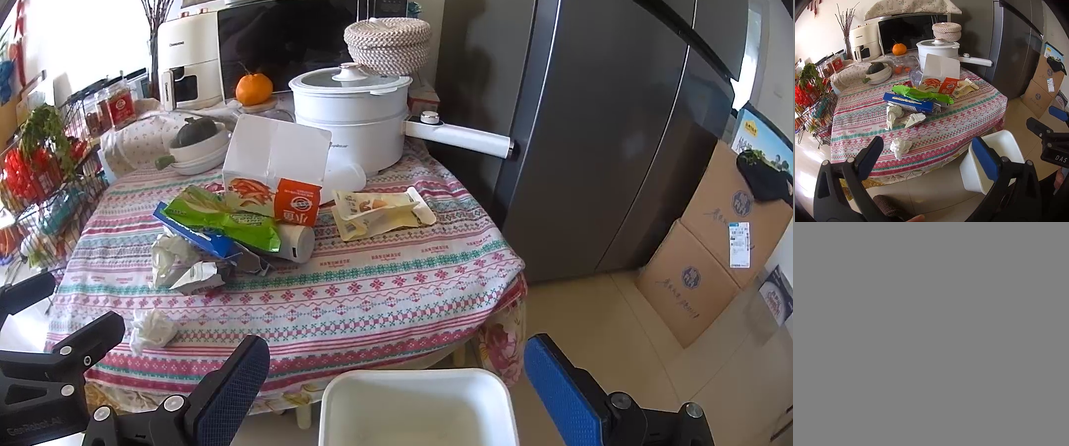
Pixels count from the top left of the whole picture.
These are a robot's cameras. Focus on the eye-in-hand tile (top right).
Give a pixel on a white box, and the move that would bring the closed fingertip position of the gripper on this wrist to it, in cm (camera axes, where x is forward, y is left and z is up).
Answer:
(940,72), offset (17.4, -4.1, 14.3)

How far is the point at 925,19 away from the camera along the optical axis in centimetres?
48.7

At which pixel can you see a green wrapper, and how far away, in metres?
[921, 94], 0.262 metres

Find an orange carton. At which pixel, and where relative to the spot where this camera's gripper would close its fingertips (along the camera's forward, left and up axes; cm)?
(947, 85), offset (21.1, -6.7, 10.8)

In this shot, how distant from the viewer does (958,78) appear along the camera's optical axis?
32.3 cm

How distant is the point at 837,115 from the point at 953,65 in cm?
56.6

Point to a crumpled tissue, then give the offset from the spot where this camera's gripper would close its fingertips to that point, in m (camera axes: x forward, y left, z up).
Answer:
(893,114), offset (0.186, 0.105, 0.013)

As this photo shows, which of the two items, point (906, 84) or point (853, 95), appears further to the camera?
point (853, 95)

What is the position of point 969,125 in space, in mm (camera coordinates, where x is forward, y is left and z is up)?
(333, -140, -61)

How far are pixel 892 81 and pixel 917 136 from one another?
0.38 m

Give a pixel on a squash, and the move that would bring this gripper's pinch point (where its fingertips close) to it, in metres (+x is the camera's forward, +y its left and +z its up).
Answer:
(875, 68), offset (0.393, 0.296, 0.260)

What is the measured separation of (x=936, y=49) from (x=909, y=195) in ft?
2.42

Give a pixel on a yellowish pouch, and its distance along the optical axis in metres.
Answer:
(966,87), 0.467 metres

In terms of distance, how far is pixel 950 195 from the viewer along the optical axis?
1.286ft

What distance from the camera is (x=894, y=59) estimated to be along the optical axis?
1.871ft

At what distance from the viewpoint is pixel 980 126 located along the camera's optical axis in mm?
329

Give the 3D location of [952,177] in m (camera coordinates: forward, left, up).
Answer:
(0.465, -0.136, -0.374)

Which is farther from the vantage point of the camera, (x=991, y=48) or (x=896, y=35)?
(x=896, y=35)

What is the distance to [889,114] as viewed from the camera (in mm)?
309

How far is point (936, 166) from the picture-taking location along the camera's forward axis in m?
0.30

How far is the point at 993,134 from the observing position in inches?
13.77

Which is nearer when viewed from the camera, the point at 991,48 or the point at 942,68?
the point at 942,68

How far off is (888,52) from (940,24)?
14.46 inches
